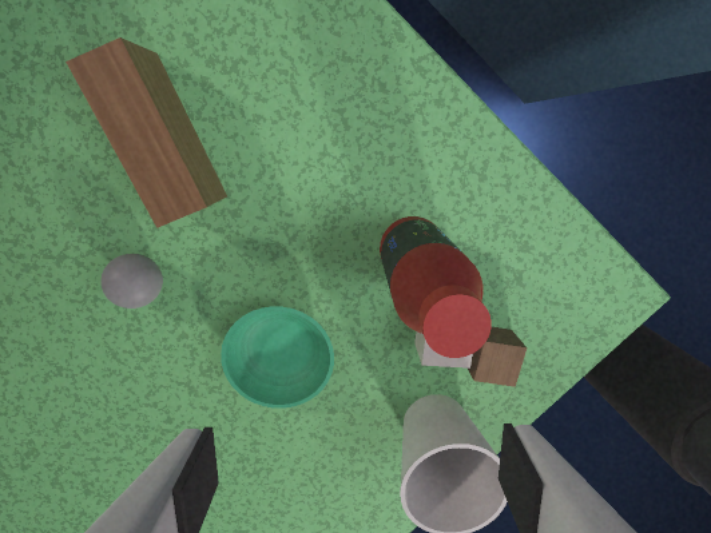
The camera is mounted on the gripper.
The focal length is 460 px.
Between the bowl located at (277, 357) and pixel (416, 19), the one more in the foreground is the bowl located at (277, 357).
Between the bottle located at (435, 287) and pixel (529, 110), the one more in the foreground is the bottle located at (435, 287).
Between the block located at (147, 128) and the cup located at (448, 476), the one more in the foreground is the block.
